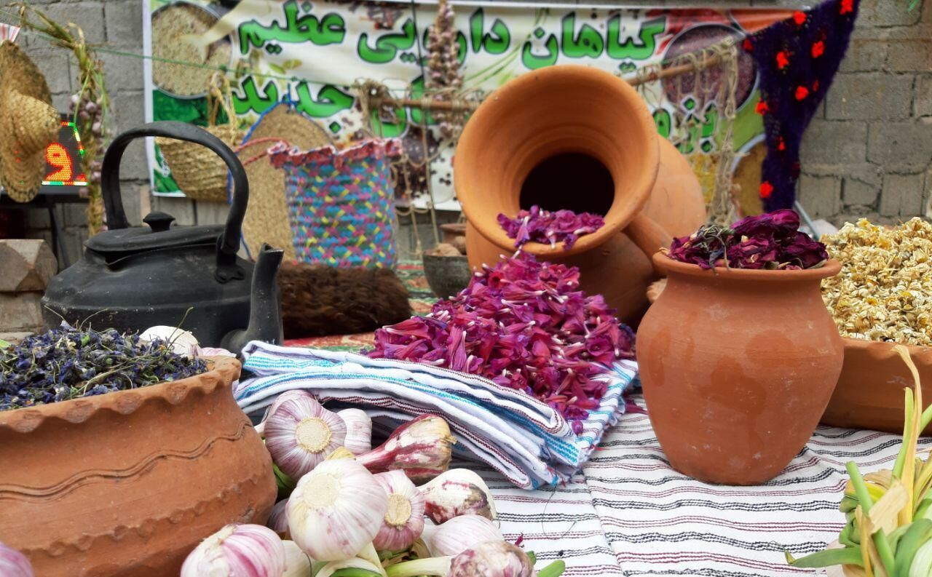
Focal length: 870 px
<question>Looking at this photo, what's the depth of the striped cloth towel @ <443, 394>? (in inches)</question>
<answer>29.6 inches</answer>
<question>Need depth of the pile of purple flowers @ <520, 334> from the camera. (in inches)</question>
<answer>33.6 inches</answer>
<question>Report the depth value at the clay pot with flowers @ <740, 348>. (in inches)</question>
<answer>28.1 inches</answer>
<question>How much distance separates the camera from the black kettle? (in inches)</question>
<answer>32.8 inches</answer>
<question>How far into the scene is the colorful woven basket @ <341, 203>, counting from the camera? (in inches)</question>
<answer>56.5 inches</answer>
